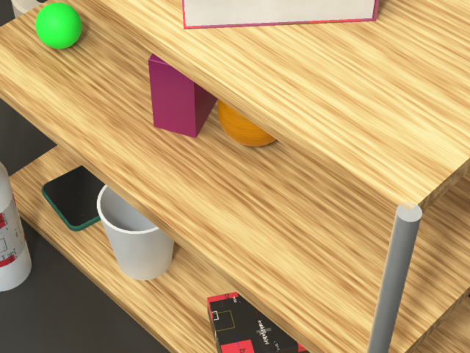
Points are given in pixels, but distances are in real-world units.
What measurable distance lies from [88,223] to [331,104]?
0.49 meters

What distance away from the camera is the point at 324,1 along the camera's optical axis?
23.55 inches

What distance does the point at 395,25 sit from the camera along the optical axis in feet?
2.00

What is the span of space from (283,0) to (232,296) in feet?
1.25

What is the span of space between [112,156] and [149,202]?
0.202 ft

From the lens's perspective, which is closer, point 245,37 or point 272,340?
point 245,37

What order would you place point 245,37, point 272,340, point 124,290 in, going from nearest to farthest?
point 245,37, point 272,340, point 124,290

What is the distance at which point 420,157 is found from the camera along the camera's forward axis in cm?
53.2

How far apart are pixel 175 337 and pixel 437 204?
0.29 m

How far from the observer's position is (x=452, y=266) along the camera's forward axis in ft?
2.36

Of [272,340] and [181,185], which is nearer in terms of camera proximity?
[181,185]

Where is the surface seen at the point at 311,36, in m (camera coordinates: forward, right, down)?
(0.601, 0.049, -0.090)

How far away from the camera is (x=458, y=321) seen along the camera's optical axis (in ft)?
3.00

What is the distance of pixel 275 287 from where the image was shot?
27.81 inches

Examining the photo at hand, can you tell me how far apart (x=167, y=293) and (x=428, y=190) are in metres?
0.47

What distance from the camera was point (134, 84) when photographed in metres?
0.85

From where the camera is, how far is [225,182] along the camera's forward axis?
776 mm

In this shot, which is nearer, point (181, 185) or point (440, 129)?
point (440, 129)

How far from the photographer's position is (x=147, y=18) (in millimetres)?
612

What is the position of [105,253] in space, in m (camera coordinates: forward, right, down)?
(0.969, -0.135, 0.080)

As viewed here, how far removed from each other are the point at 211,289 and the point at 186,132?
0.20 m

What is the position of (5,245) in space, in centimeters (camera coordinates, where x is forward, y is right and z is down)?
(90.8, -22.3, 6.8)

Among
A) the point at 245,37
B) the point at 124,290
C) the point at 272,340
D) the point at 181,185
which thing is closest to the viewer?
the point at 245,37
